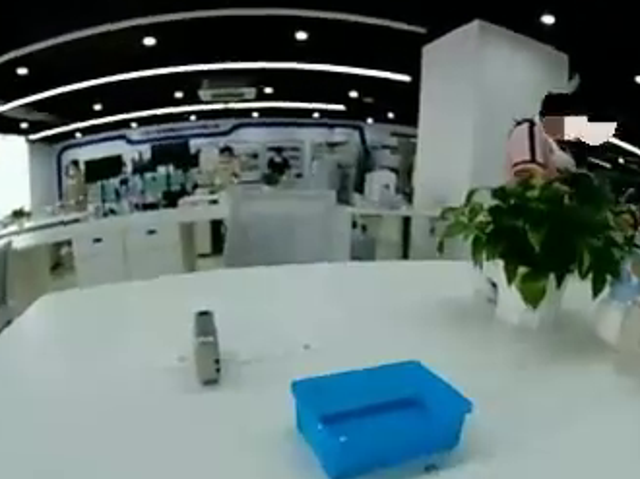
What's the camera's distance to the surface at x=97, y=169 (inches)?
Roughly 192.3 inches.
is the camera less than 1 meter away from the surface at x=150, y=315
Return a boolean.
true
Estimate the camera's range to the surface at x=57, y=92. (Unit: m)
Roughly 4.180 meters.
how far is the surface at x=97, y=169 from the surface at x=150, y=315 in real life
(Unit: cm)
I'd say 497.9 centimeters.
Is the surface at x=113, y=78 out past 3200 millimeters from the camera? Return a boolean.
true
